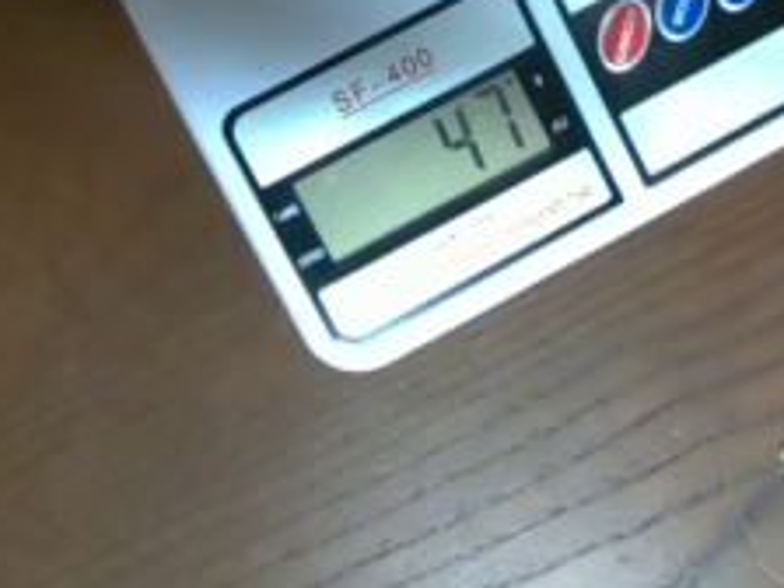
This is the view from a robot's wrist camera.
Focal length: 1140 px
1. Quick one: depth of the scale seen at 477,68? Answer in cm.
23.7 cm
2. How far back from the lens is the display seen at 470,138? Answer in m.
0.238 m
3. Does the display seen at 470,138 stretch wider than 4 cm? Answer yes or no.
no
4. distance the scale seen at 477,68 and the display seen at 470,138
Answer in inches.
0.6 in
